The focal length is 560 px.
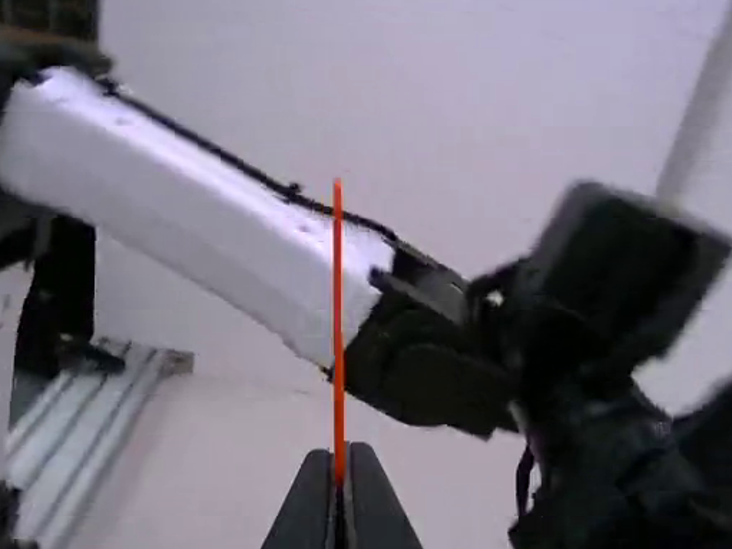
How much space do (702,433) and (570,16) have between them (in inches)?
25.47

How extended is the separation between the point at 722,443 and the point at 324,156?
2.067 ft

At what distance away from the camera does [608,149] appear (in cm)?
76.9

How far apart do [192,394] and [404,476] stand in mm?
329

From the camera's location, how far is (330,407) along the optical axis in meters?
0.868

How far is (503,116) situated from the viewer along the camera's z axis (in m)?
0.745

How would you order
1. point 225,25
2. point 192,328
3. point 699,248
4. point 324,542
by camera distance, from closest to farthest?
point 324,542 < point 699,248 < point 225,25 < point 192,328

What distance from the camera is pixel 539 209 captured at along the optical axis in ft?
2.609

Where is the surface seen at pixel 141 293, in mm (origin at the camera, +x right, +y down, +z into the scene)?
(-337, 28, 823)

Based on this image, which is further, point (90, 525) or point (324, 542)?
point (90, 525)

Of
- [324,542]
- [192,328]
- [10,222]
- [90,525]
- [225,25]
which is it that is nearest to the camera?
[324,542]

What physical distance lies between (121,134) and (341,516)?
20.6 centimetres

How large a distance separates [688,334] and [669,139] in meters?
0.260

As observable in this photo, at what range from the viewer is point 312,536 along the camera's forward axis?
64mm

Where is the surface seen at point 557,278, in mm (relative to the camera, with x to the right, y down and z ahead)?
(80, 2, 238)

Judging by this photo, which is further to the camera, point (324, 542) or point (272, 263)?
point (272, 263)

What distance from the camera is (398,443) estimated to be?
82.3 centimetres

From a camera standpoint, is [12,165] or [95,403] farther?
[95,403]

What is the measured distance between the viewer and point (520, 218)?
0.801 metres

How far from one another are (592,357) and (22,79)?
10.55 inches

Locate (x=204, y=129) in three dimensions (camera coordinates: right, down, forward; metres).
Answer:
(-0.215, -0.192, 0.734)

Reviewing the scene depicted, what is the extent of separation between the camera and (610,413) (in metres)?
0.225

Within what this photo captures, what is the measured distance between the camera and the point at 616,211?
0.740ft
